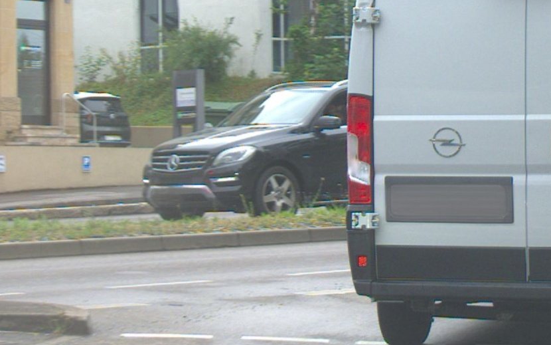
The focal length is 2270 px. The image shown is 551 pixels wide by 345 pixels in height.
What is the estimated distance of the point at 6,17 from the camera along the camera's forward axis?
46613 millimetres

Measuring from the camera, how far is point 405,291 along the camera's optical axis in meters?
12.0

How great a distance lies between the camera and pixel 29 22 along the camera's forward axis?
46.6 meters

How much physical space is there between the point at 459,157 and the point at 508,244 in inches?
20.1

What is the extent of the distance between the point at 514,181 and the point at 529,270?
0.46 m

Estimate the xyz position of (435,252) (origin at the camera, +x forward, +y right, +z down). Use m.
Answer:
(11.92, 0.83, 0.41)

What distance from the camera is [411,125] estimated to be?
1196 centimetres

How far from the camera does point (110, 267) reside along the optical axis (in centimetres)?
1913

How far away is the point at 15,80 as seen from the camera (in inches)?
1824

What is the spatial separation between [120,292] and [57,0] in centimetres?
3244

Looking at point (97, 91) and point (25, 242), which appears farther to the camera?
point (97, 91)

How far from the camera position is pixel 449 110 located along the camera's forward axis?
468 inches

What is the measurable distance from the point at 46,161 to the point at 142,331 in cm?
2877

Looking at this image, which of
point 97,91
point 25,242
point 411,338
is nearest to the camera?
point 411,338

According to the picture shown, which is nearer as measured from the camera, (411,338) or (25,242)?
(411,338)

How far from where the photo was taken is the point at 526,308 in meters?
11.8

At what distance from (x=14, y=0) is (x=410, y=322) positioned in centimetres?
3479

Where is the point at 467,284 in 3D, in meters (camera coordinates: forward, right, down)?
(11.90, 1.00, 0.58)

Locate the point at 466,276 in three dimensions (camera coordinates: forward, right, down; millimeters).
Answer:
(11910, 991, 536)

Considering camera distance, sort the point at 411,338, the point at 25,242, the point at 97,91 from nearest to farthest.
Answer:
the point at 411,338 → the point at 25,242 → the point at 97,91

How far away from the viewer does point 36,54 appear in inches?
1843

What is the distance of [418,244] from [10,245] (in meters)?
9.23
